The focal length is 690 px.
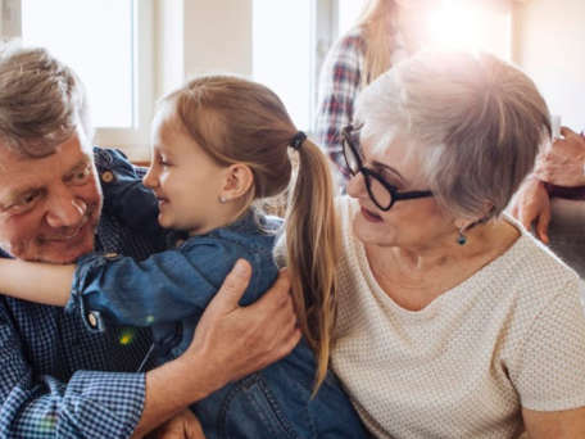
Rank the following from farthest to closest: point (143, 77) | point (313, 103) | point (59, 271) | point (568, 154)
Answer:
point (313, 103), point (143, 77), point (568, 154), point (59, 271)

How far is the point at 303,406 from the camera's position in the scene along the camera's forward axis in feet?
4.12

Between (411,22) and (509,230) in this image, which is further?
(411,22)

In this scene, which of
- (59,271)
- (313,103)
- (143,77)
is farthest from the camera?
(313,103)

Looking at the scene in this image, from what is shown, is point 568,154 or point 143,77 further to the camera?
point 143,77

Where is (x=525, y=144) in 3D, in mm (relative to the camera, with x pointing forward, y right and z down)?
(1129, 369, -119)

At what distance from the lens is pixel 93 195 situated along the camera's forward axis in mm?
1246

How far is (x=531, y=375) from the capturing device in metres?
1.13

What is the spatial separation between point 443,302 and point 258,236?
348 mm

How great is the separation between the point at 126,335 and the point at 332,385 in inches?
15.8

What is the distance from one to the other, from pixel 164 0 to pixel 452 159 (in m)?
3.17

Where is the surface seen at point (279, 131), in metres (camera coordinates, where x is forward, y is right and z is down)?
(1.31, -0.03, -0.17)

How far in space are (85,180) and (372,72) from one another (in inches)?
54.0

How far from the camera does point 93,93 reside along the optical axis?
382 centimetres

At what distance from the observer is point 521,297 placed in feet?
3.76

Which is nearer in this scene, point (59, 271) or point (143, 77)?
point (59, 271)

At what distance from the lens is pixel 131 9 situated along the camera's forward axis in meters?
3.94

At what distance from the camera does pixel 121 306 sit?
1108 millimetres

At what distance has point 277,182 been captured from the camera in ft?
4.48

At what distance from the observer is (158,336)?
1.25 metres

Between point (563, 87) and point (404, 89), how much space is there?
189 inches

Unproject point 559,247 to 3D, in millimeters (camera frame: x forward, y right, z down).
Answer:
(2017, 755, 78)

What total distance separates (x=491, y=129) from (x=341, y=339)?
474 millimetres
